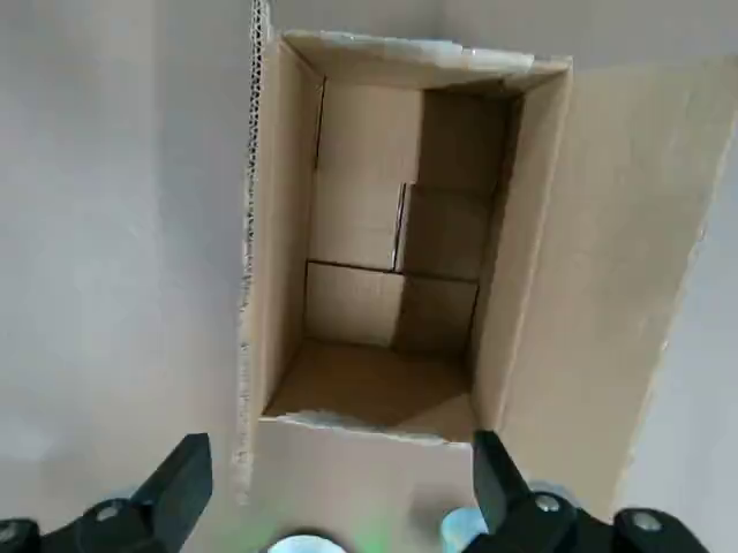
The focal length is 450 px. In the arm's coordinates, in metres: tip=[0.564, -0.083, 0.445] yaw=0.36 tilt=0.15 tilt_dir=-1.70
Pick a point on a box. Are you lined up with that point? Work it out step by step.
Box: pixel (480, 218)
Going straight down, the gripper lands at: (387, 239)
Error right in the picture ≈ 0.115 m
Error up in the picture ≈ 0.027 m
Picture right, in the arm's axes = (cos(yaw), sin(yaw)) = (cos(0.36), sin(0.36)) = (0.936, 0.352)
Picture up, in the arm's axes = (-sin(yaw), cos(yaw)) = (-0.352, 0.936)
Move = error right × picture right + error up × picture up = 0.115 × (0.936, 0.352) + 0.027 × (-0.352, 0.936) = (0.098, 0.066) m
New position = tip + move = (0.564, -0.083) + (0.098, 0.066) = (0.662, -0.017) m
Distance to move = √(0.098² + 0.066²) = 0.118 m
Lined up (within 0.02 m)? 0.118 ≥ 0.02, so no
